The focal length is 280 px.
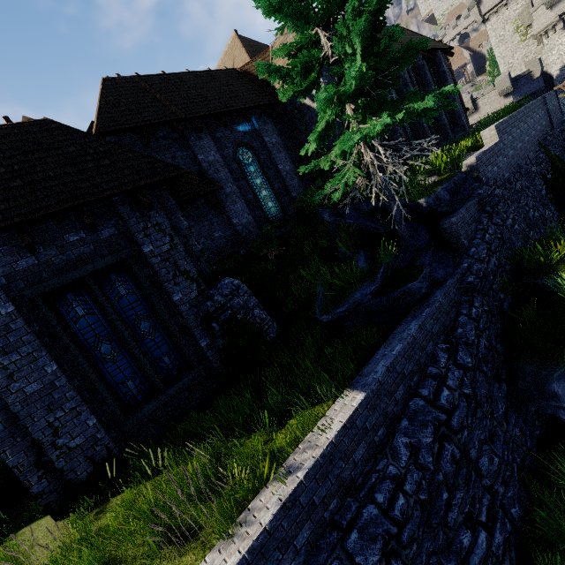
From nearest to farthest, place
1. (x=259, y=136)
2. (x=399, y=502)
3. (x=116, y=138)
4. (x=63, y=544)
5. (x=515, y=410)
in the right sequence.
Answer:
(x=399, y=502), (x=63, y=544), (x=515, y=410), (x=116, y=138), (x=259, y=136)

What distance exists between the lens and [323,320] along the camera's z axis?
23.2ft

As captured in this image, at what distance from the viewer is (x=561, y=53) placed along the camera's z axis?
32.9 meters

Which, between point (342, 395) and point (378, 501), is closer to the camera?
point (378, 501)

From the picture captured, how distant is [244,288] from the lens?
343 inches

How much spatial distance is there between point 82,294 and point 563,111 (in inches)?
2135

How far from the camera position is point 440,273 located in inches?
306

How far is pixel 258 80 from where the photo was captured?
15.3 meters

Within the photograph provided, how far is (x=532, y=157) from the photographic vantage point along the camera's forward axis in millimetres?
13703

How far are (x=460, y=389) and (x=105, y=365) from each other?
821cm

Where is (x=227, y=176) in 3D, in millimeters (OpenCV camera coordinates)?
(-2454, -4731, 12562)

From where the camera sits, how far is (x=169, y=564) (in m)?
4.07

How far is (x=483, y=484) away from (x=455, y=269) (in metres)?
5.11

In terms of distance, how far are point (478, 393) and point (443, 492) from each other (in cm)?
232

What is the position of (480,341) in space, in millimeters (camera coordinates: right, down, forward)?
(4971, 1473, 7086)

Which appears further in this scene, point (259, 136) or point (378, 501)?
point (259, 136)

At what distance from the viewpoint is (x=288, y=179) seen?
14.5 meters

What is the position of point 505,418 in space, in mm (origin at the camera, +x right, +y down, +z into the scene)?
(5258, 3197, 6664)

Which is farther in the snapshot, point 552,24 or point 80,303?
point 552,24

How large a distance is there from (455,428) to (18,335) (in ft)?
29.7

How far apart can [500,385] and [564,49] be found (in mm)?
47180

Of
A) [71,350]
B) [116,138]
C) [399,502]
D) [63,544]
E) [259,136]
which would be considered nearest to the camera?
[399,502]

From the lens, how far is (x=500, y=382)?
7.06 metres
